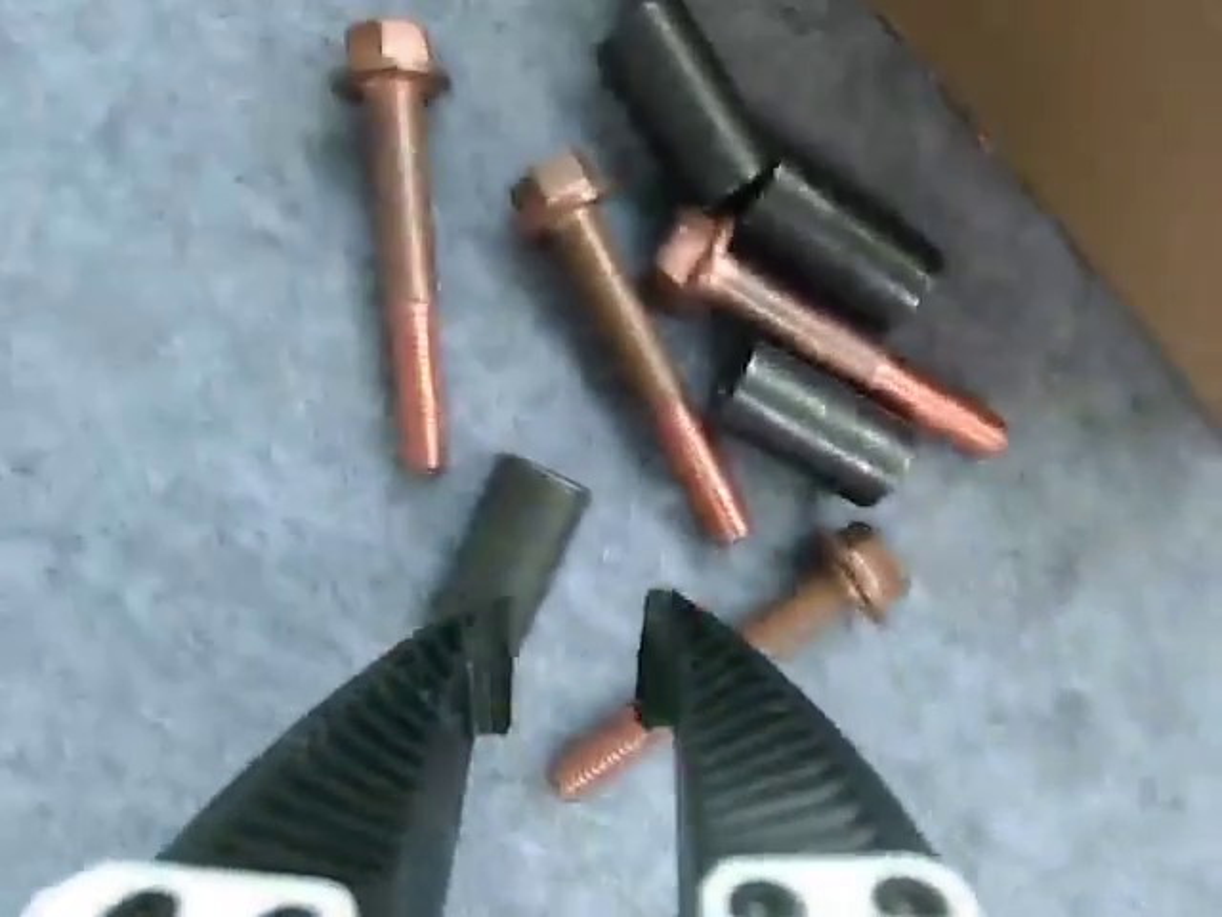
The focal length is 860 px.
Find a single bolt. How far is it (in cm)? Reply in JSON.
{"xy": [396, 237], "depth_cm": 14.9}
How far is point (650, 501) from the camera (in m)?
0.163
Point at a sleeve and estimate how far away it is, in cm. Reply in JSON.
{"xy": [820, 423], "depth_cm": 15.1}
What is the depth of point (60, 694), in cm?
15.4
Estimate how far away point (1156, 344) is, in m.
0.172
